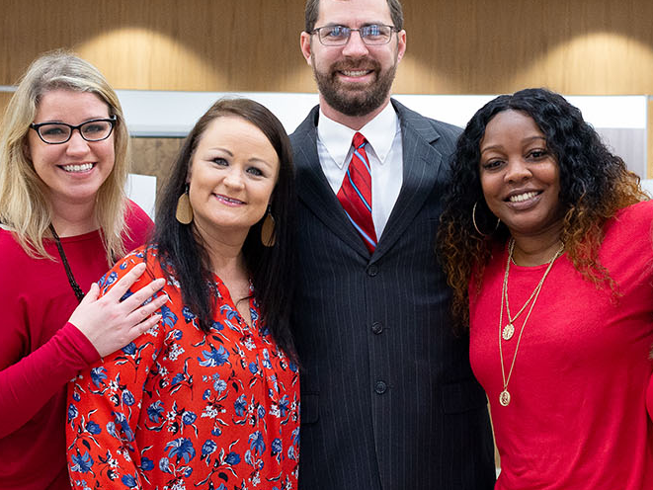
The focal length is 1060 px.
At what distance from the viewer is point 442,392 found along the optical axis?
237 cm

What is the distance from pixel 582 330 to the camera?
2100mm

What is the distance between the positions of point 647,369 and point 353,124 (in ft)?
2.92

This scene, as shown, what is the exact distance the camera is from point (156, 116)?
6.94 m

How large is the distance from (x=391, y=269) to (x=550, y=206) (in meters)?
0.39

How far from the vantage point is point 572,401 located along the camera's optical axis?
2103 mm

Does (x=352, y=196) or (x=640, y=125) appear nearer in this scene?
(x=352, y=196)

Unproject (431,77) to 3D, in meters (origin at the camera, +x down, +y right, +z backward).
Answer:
(-1.11, 0.70, -6.99)

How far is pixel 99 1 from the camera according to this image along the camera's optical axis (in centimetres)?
698

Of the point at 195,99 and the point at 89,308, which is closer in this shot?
the point at 89,308

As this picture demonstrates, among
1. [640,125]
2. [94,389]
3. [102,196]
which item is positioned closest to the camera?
[94,389]

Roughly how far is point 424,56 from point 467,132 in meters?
4.77

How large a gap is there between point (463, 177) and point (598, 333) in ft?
1.51

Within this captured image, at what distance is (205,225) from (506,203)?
63 centimetres

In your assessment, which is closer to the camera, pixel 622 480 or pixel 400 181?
pixel 622 480

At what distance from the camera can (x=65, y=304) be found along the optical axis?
7.00 ft

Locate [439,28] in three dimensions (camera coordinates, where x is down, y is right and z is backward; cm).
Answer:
(-144, 75, -695)

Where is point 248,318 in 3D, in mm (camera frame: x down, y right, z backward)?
(145, -153, -2090)

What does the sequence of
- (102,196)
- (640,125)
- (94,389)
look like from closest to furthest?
(94,389) < (102,196) < (640,125)

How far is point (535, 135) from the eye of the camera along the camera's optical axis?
7.17 feet

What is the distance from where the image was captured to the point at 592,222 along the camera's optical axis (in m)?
2.20

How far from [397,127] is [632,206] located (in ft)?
1.99

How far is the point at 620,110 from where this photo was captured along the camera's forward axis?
6925 mm
